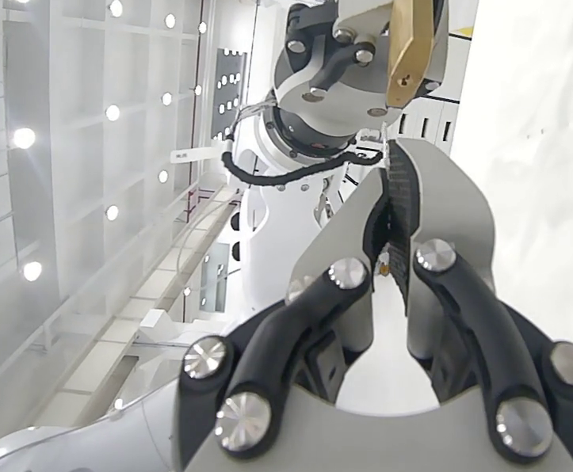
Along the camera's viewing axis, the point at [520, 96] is 32.8 centimeters out.
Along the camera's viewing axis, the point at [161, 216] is 645.8 centimeters out.
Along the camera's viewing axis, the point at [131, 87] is 508.8 centimeters out.
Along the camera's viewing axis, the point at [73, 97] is 421.3 centimeters out.
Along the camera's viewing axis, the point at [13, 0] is 325.1 centimeters out.
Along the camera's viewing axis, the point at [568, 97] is 25.3 centimeters out.
